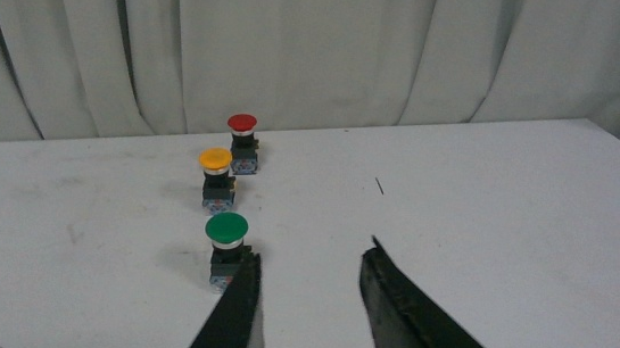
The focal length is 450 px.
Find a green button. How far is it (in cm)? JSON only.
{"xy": [226, 226], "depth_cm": 40.0}
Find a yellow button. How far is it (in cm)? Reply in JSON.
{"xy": [214, 158], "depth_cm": 51.0}
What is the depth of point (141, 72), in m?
0.634
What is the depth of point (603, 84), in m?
0.681
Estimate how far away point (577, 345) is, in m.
0.378
